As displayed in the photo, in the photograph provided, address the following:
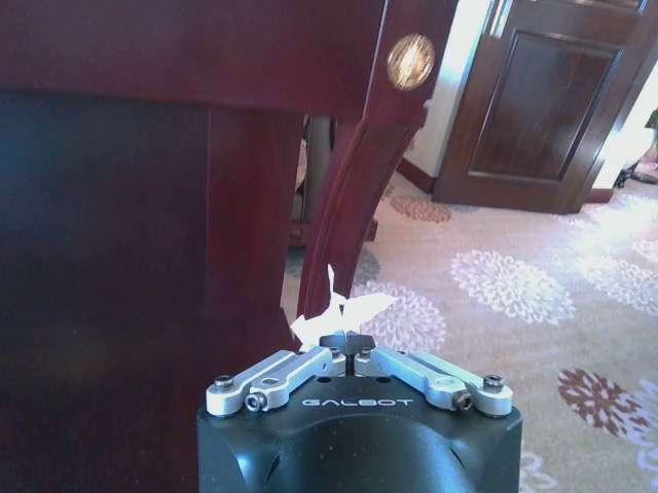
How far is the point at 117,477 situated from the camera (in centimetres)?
63.4

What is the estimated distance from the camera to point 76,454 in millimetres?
624

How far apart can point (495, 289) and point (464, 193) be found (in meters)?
0.739

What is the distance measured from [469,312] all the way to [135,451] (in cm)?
98.2

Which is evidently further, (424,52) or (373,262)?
(373,262)

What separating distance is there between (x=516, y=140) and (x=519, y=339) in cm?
111.3

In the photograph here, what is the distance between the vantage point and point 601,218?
7.140 ft

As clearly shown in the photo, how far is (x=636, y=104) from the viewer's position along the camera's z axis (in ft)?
6.777

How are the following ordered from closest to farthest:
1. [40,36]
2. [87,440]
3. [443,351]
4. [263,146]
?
[40,36] → [87,440] → [263,146] → [443,351]

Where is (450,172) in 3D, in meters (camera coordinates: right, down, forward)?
(0.610, -0.374, 1.947)

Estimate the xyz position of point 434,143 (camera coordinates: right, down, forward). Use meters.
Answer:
(0.552, -0.534, 2.025)

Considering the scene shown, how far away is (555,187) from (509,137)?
416mm

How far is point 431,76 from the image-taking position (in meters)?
0.368

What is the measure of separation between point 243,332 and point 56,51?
751mm

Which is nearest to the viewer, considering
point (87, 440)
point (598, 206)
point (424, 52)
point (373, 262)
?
point (424, 52)

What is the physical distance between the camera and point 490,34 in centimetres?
166.0

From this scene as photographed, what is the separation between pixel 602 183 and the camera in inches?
91.98

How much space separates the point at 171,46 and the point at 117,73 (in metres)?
0.044

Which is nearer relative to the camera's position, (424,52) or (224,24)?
(224,24)

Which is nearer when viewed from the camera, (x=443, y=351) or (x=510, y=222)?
(x=443, y=351)

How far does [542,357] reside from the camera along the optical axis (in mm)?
1127

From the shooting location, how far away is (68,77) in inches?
11.35

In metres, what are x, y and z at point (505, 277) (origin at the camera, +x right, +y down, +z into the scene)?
(0.664, 0.106, 1.477)
